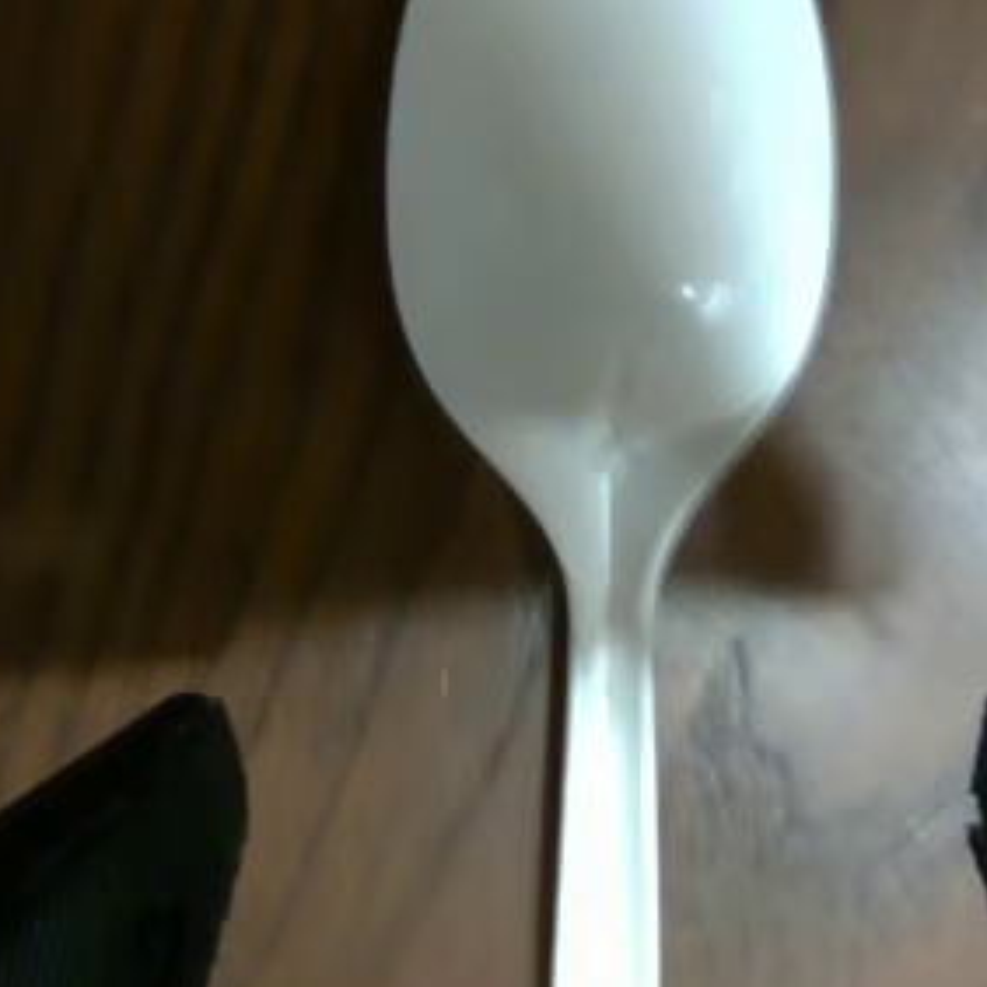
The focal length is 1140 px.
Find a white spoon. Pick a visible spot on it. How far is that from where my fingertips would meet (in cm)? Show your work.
Where the fingertips would meet: at (585, 786), depth ≈ 9.5 cm
White spoon: at (610, 106), depth ≈ 9.5 cm
Ahead = object depth − fingertip depth = 9.5 − 9.5 = 0.0 cm
Right of the fingertips ≈ 0.2 cm
Down from the fingertips ≈ -5.7 cm
Total distance = √(ahead² + right² + down²) = √(0.0² + 0.2² + (-5.7)²) = 5.7 cm
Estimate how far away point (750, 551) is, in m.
0.11
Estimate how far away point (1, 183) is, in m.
0.10
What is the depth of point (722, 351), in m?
0.10
